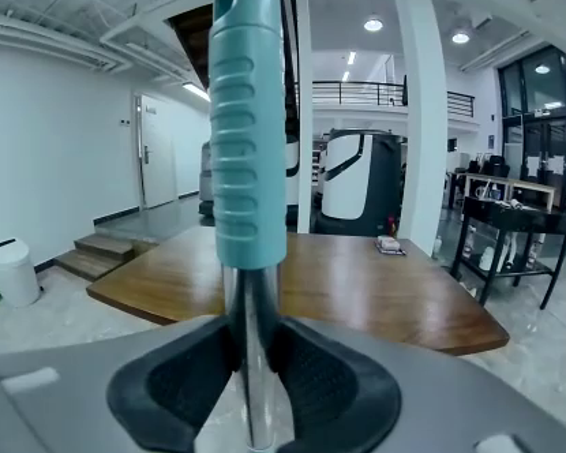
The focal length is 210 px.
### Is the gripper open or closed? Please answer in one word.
Closed

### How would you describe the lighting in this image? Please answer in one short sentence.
The interior is brightly lit, with several ceiling lights switched on.

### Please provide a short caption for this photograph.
Wrist view of a gripper indoors

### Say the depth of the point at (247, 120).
0.06 m

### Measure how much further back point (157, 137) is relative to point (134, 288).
2.71 m

